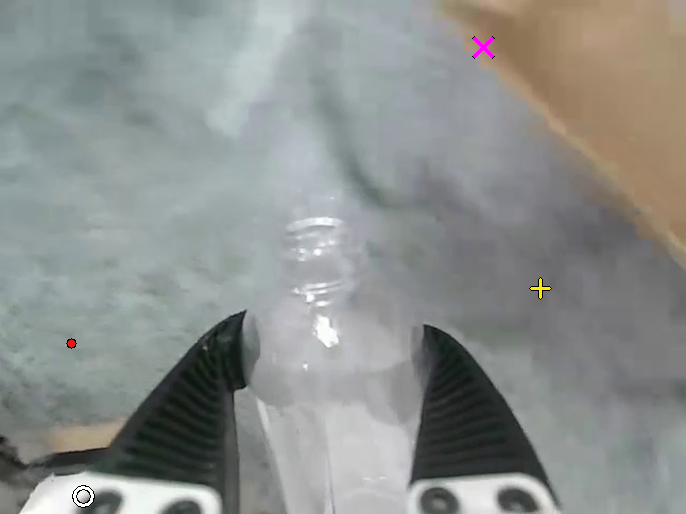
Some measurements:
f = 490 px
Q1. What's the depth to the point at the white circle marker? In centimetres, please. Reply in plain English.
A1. About 7.1 cm from the camera.

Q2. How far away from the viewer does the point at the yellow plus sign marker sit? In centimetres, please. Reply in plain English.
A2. Its depth is about 15.6 cm.

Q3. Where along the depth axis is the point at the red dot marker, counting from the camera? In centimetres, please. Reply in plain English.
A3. It's roughly 16.5 cm from the lens.

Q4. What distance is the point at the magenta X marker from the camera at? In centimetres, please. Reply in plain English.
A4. Somewhere near 12.2 cm.

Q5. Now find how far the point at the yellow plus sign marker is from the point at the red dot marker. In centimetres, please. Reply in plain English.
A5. 15.6 cm

